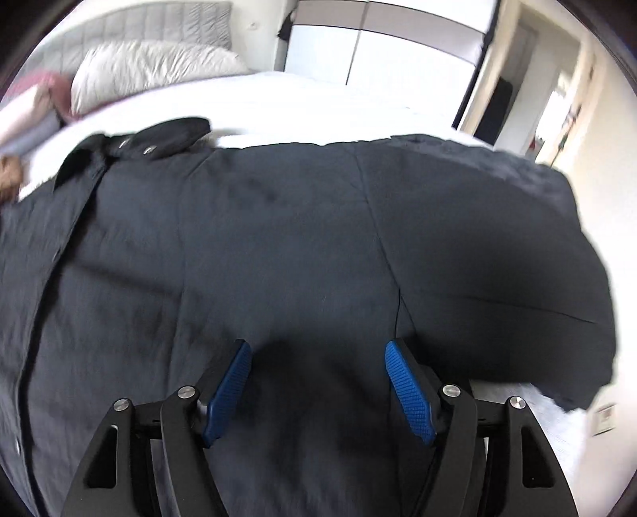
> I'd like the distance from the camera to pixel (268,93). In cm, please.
53.3cm
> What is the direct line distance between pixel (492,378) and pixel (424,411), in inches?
3.4in
